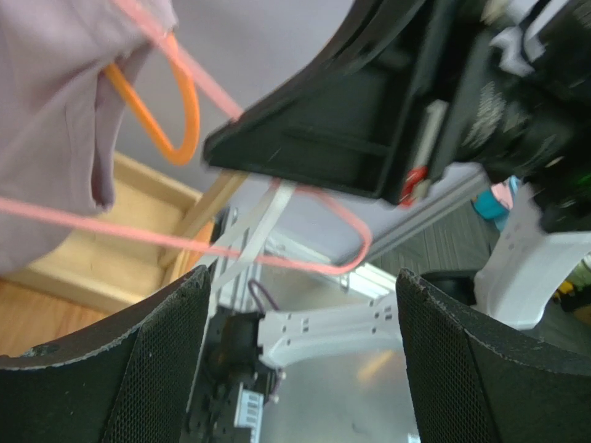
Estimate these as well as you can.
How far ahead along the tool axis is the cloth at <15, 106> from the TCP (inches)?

9.2 in

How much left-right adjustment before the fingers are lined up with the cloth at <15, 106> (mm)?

Left: 268 mm

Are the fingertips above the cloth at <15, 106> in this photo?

No

